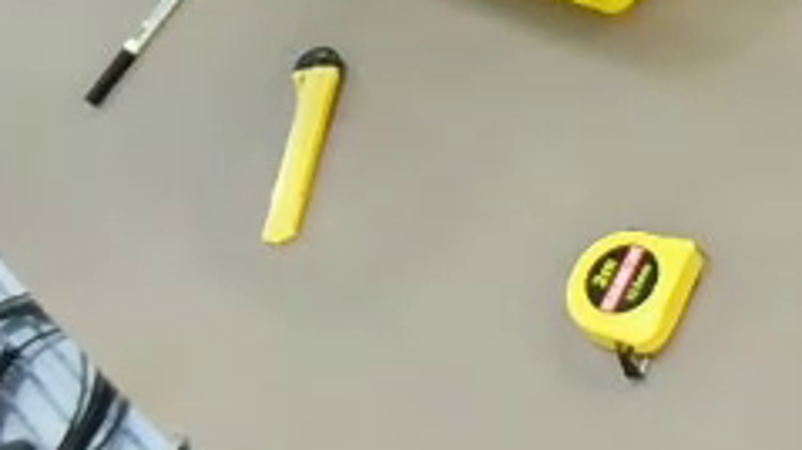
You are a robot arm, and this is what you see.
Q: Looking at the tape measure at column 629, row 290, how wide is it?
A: 0.060 m
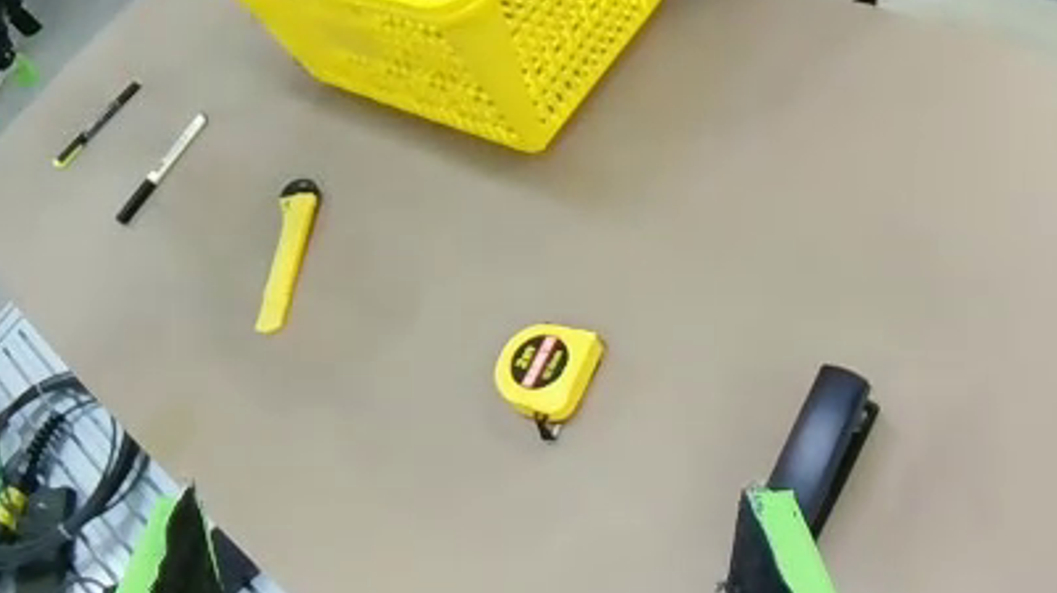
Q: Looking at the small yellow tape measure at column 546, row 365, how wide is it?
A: 0.058 m
